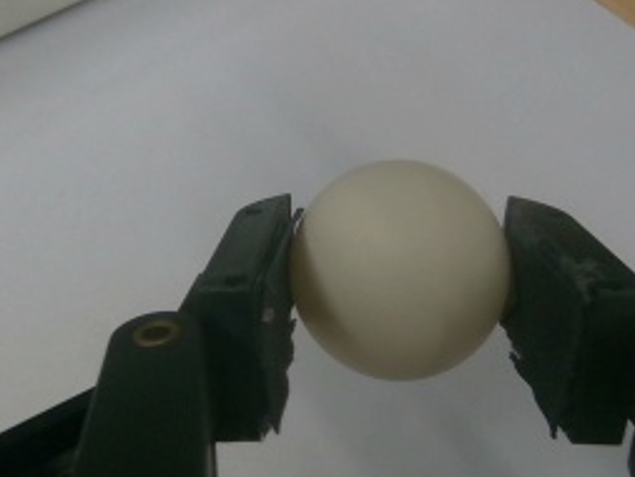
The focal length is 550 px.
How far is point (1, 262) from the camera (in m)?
0.219
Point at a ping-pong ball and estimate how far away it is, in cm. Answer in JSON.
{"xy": [400, 257], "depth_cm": 8.9}
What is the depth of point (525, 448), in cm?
20.2
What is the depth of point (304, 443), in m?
0.197
